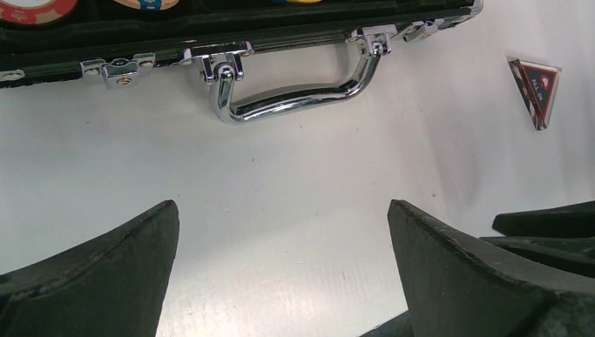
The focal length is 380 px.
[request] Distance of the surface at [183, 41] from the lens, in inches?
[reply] Close to 6.2 in.
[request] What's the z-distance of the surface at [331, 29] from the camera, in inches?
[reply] About 7.6 in from the camera.
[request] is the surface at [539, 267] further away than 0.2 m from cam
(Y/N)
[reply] N.
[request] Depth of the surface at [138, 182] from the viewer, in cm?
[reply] Roughly 17.9 cm from the viewpoint.
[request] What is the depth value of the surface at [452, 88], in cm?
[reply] The depth is 29.5 cm.
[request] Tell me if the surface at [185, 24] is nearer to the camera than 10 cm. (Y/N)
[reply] N.
